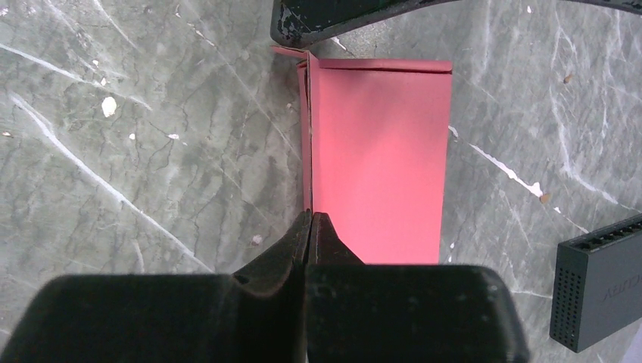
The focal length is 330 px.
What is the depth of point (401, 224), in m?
0.179
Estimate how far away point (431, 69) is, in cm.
16.7
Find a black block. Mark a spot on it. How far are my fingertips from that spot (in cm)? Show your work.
Where the fingertips would meet: at (314, 221), depth ≈ 14.9 cm
Black block: at (598, 283), depth ≈ 28.5 cm
Forward = object depth - fingertip depth = 28.5 - 14.9 = 13.6 cm
Right of the fingertips ≈ 24.4 cm
Down from the fingertips ≈ 7.3 cm
Distance = sqrt(forward^2 + right^2 + down^2) = sqrt(13.6^2 + 24.4^2 + 7.3^2) = 28.9 cm
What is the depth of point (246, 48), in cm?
16.1
